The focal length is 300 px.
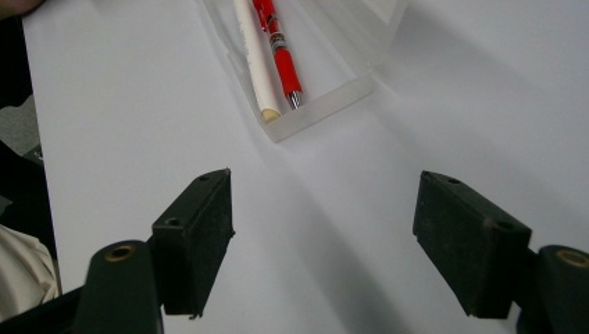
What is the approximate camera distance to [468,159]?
151mm

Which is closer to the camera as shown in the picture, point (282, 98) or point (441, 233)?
point (441, 233)

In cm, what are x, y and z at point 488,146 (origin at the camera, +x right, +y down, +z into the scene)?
(9.8, -1.0, 15.1)

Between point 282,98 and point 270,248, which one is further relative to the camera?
point 282,98

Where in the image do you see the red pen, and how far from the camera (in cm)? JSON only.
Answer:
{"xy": [278, 42], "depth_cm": 20.9}

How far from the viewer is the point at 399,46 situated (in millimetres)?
195

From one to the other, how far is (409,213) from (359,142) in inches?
1.89

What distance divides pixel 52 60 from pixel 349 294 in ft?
1.19

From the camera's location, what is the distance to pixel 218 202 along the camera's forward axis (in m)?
0.09

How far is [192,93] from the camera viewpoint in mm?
227

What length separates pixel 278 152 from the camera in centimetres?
18.3

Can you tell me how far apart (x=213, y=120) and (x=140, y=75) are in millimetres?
98

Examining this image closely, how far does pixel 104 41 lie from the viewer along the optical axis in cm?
29.6

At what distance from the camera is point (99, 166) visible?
0.22 metres

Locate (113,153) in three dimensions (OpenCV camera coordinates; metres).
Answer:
(-0.134, -0.010, 0.222)

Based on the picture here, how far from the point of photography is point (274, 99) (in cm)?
18.9

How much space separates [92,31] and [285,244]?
12.43 inches
